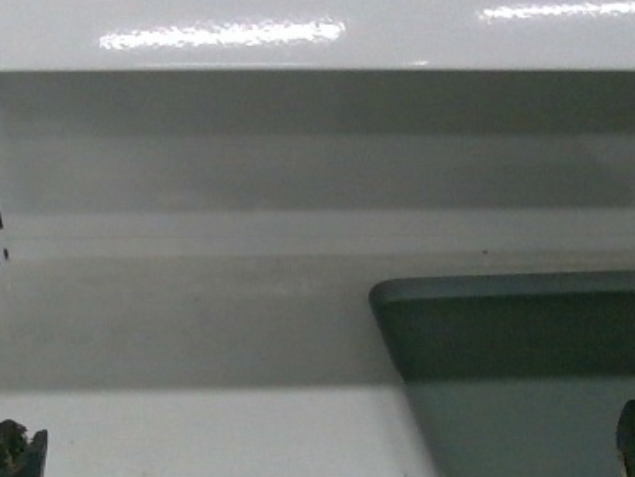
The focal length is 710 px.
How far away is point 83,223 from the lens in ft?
2.169

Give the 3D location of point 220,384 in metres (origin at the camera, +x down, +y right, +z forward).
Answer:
(0.108, -0.071, 0.513)

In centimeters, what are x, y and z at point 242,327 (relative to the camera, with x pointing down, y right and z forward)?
(7.3, -6.2, 58.3)

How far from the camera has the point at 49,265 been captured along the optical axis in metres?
0.656

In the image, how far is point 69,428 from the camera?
18.24 inches

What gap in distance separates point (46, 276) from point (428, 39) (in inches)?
19.05

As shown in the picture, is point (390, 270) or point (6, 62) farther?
point (390, 270)

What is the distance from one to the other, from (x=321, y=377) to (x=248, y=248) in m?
0.202

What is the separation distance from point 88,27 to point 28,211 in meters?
0.440

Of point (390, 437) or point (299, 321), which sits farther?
point (299, 321)

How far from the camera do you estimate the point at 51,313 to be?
1.926 feet

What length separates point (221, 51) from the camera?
0.854 feet

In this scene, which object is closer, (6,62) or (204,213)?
(6,62)

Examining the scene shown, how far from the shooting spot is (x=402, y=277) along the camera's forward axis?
0.668 m

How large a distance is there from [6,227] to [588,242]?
56.3cm

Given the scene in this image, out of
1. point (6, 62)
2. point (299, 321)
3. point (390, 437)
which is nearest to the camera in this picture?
point (6, 62)

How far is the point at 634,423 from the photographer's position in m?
0.098

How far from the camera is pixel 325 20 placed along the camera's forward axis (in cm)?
26.2

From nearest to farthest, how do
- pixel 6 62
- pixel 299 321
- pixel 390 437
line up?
pixel 6 62 < pixel 390 437 < pixel 299 321

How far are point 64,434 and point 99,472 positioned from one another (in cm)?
4.7

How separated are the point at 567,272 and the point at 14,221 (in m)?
0.517

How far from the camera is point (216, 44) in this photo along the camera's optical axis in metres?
0.260

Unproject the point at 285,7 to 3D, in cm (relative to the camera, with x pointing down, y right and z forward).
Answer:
(-8.2, -1.2, 25.9)
